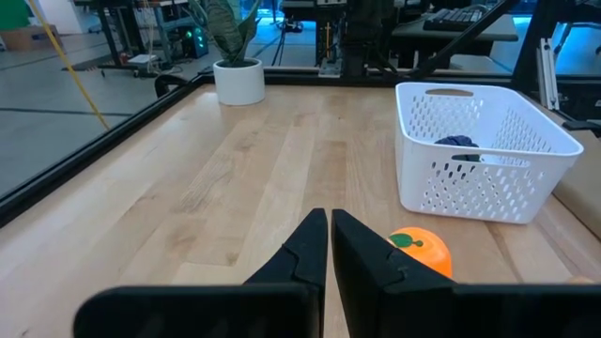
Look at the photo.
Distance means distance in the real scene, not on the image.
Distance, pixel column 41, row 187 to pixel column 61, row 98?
361.5 cm

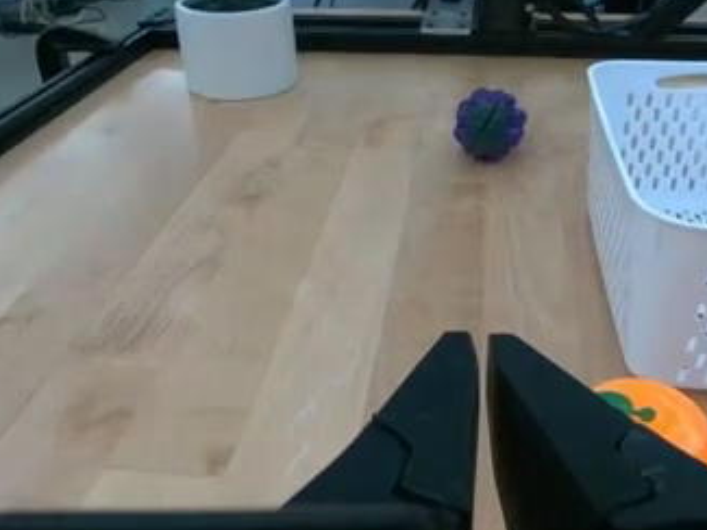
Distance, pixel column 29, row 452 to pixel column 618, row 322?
25.2 cm

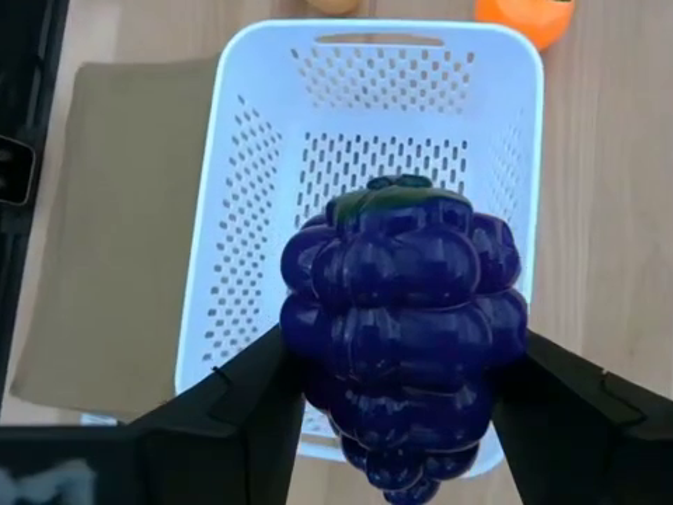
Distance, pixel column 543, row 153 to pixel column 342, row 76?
12.7 cm

